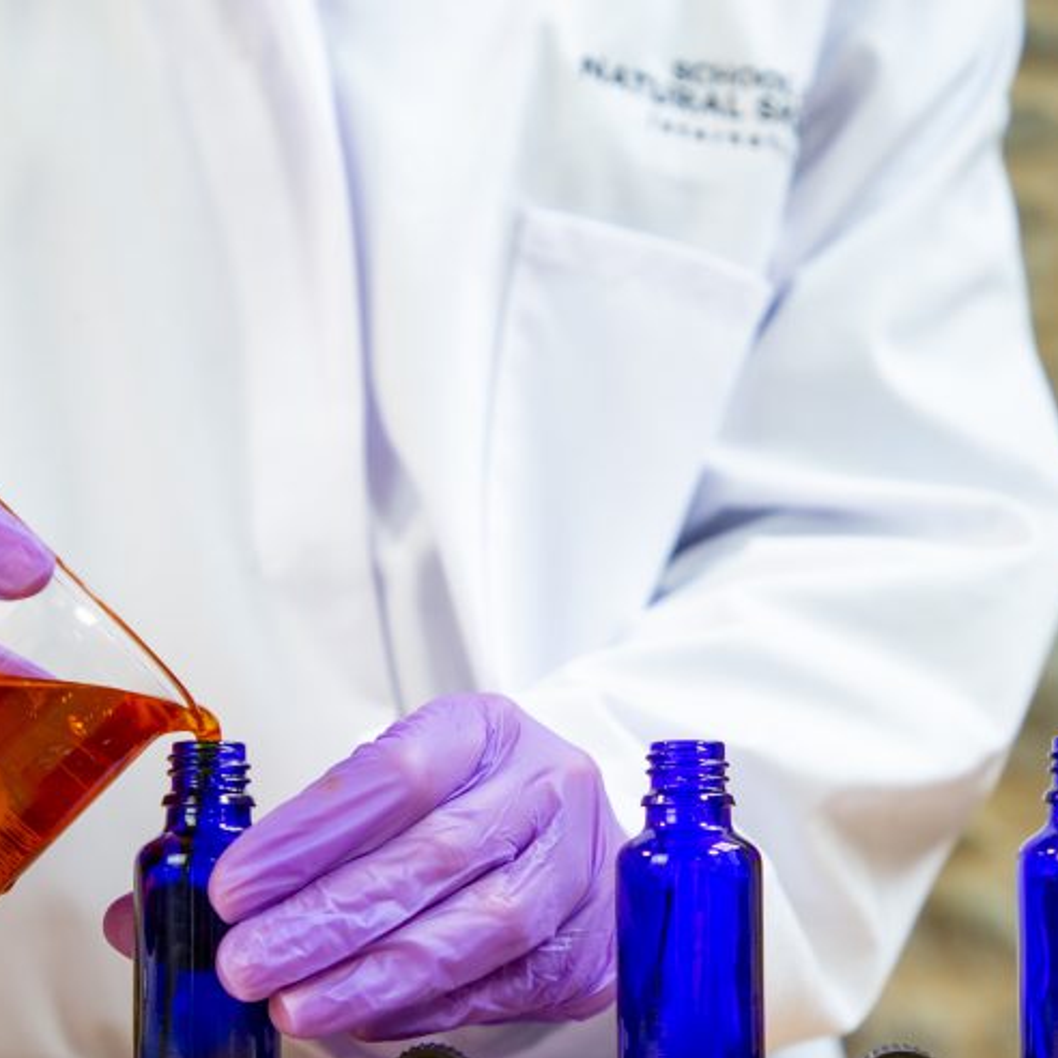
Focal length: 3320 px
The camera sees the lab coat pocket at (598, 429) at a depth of 86 cm.
